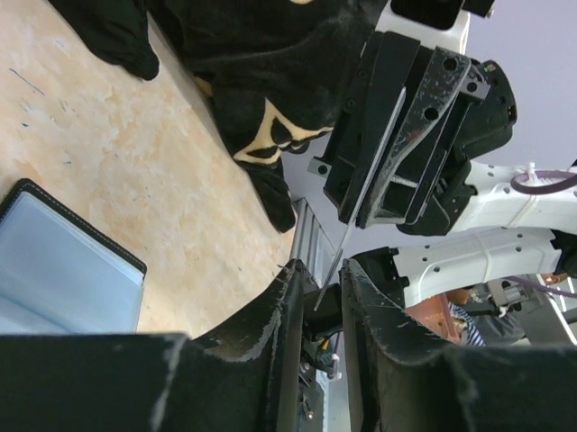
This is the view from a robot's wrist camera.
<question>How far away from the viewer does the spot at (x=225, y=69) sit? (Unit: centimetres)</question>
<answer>50.3 centimetres</answer>
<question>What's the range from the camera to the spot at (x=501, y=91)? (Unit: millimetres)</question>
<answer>276 millimetres</answer>
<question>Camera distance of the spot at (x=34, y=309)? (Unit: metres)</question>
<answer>0.216 metres</answer>
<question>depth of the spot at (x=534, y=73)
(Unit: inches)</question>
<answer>24.6 inches</answer>
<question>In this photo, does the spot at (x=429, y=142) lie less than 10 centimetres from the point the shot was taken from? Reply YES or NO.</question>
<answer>NO</answer>
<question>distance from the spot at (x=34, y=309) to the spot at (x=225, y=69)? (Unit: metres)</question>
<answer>0.376 metres</answer>
